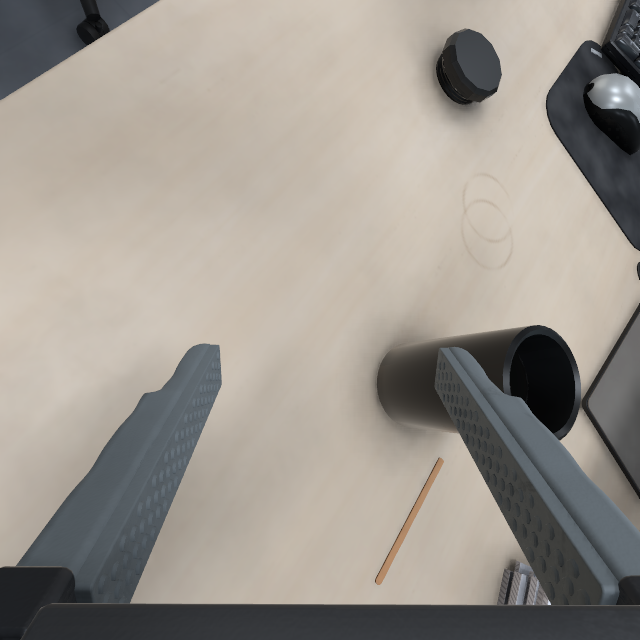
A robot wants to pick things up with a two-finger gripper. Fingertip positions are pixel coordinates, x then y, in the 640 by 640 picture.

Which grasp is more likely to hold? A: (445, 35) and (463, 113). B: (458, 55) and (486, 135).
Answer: A

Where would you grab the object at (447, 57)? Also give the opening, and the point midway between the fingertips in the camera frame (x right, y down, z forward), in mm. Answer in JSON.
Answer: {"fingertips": [[435, 35], [485, 113]], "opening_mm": 90, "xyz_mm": [141, -245, 443]}

